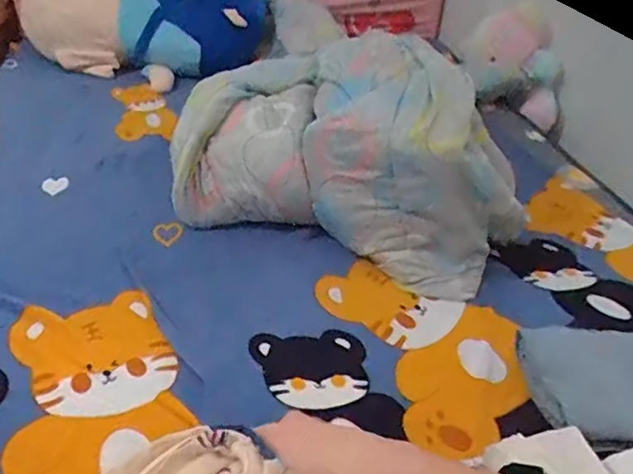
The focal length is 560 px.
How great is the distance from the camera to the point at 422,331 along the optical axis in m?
0.944

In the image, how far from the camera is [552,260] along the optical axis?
1.138 meters

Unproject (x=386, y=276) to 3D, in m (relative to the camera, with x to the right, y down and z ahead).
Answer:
(0.124, 0.070, 0.995)

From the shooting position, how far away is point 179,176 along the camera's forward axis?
1.090 m

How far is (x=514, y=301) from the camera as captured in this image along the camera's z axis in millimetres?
992

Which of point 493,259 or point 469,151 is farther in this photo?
point 493,259

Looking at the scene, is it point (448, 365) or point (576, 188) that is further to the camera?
point (576, 188)

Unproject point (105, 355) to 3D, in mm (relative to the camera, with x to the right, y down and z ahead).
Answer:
(-317, 178, 845)

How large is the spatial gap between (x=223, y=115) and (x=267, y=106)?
0.312 feet

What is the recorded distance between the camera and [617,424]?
0.826 m

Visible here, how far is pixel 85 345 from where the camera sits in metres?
0.855

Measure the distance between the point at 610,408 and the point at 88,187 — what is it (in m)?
1.086

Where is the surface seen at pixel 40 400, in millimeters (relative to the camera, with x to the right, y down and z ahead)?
(-380, 225, 776)

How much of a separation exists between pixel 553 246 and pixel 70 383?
89.0cm

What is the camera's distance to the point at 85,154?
1.347 metres

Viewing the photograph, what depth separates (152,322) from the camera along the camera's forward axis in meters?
0.905

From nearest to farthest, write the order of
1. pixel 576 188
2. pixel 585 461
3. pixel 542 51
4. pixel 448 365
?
pixel 585 461
pixel 448 365
pixel 576 188
pixel 542 51

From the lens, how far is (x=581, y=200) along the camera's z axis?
1.180m

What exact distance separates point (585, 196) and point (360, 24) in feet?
4.422

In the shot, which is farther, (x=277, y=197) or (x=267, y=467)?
(x=277, y=197)

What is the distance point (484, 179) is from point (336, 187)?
0.829 feet

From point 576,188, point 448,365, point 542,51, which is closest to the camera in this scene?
point 448,365

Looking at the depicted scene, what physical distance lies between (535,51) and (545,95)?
17.0 cm
